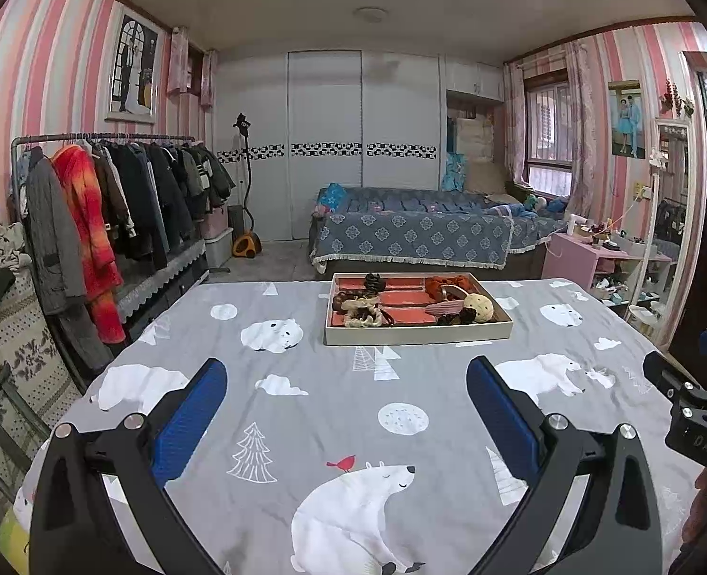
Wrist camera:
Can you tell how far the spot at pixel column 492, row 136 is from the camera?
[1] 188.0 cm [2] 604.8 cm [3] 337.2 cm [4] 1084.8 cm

[3] 337.2 cm

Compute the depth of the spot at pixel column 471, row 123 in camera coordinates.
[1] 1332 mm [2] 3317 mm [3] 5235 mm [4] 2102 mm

[2] 3317 mm

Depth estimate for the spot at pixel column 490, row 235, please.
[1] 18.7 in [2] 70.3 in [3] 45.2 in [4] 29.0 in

[2] 70.3 in

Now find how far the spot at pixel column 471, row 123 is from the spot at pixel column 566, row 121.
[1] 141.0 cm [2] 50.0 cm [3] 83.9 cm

[1] 141.0 cm

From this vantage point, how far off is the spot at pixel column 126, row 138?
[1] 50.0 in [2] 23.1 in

[1] 50.0 in

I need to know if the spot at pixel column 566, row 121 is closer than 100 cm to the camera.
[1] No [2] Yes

[1] No

